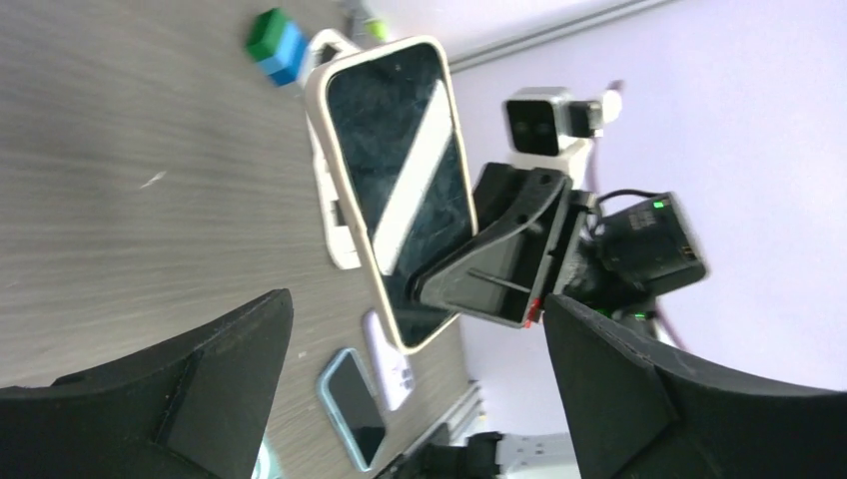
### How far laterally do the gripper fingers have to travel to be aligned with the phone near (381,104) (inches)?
That's 0.6 inches to the left.

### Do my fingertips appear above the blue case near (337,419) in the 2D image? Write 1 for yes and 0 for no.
1.

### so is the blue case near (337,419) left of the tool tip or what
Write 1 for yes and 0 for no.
1

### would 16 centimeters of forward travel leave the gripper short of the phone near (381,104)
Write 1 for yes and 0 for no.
0

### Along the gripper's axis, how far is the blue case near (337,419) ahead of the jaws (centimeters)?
Still 8.6 centimeters.

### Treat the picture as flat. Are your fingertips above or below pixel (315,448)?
In the picture, the fingertips are above pixel (315,448).

